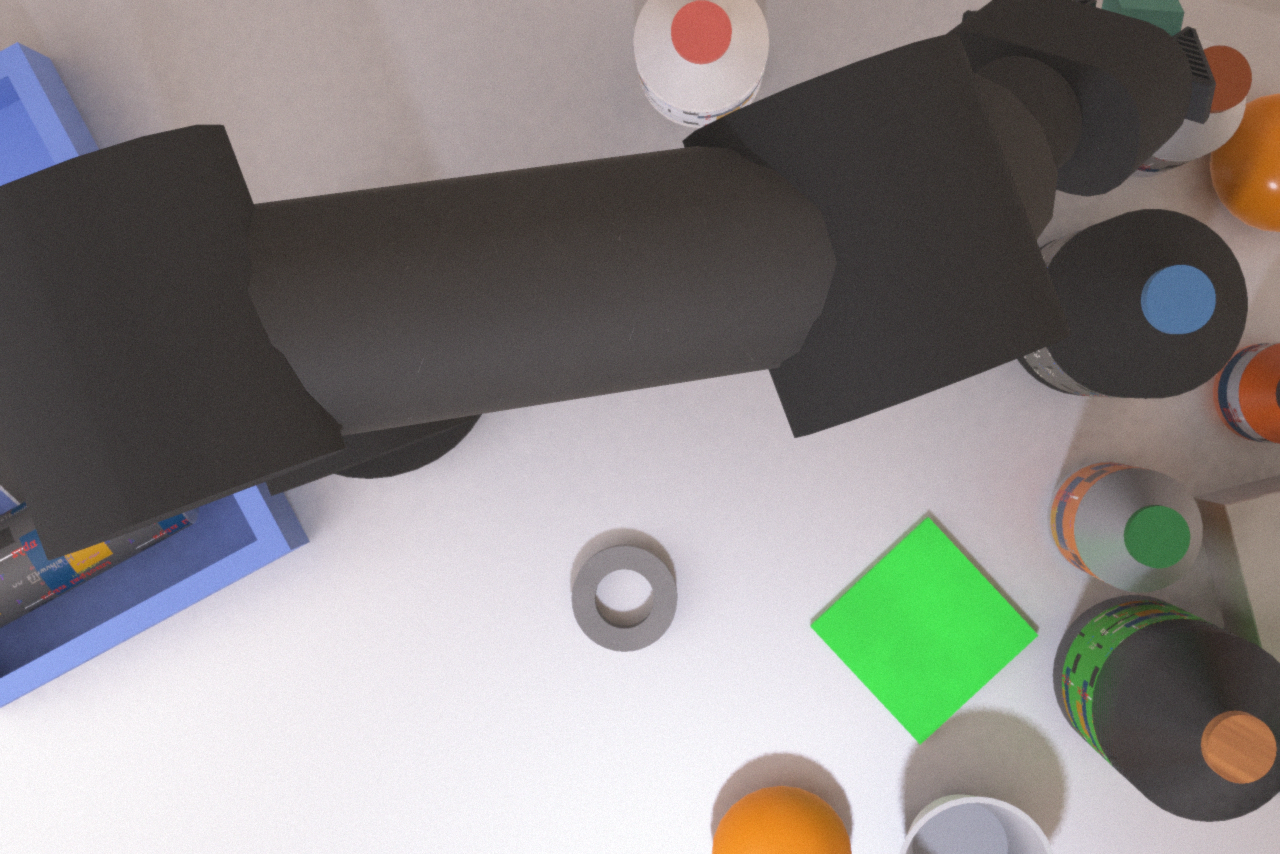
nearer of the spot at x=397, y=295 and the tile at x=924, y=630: the spot at x=397, y=295
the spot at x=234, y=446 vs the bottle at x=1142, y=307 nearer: the spot at x=234, y=446
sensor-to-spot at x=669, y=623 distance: 1.55 m
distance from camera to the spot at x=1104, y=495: 1.43 m
